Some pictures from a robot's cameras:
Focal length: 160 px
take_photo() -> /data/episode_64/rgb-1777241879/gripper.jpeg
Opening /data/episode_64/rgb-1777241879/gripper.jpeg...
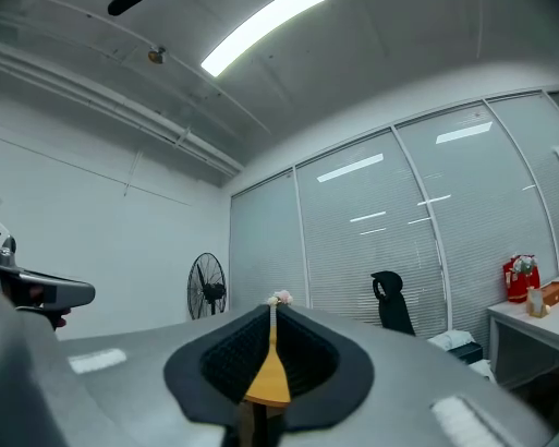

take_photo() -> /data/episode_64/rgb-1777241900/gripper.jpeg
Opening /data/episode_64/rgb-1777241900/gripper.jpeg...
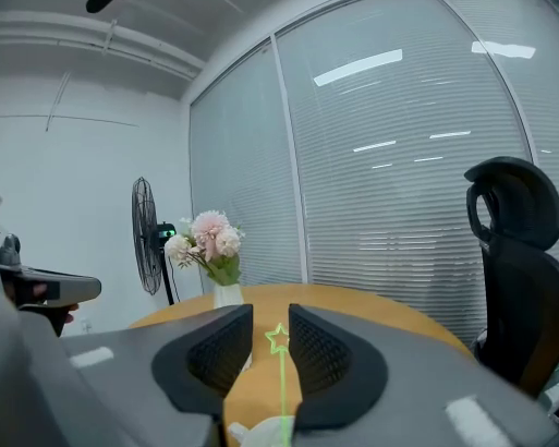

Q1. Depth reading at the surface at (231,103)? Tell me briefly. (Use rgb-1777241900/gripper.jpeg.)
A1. Roughly 3.5 ft.

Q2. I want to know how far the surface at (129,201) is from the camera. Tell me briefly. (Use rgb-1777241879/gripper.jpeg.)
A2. About 4.8 ft.

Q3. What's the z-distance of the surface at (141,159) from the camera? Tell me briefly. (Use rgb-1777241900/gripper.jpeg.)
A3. 4.0 ft, roughly.

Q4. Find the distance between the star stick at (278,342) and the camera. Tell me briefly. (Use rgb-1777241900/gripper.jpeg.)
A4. 1.3 ft from the camera.

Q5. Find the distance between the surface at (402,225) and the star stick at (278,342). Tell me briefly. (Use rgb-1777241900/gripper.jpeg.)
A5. 2.0 ft or so.

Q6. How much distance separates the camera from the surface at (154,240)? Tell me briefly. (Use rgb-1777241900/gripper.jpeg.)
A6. Roughly 3.0 ft.

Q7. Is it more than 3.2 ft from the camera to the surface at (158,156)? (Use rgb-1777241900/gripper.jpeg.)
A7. Yes.

